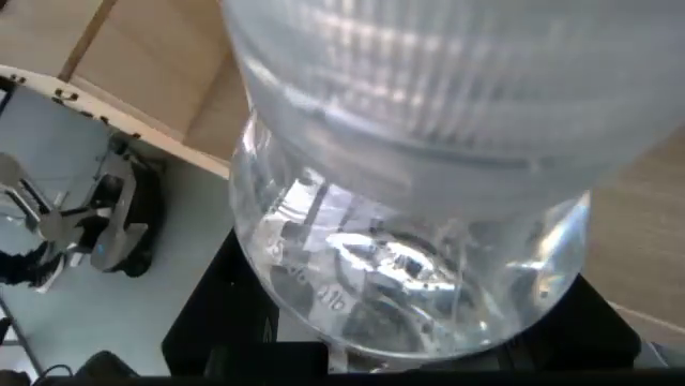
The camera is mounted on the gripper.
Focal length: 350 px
camera range to the surface at [138, 216] (m) = 1.65
distance the surface at [138, 216] to the surface at [193, 152] (m) = 1.11
distance from camera to the surface at [193, 152] (m) = 0.76
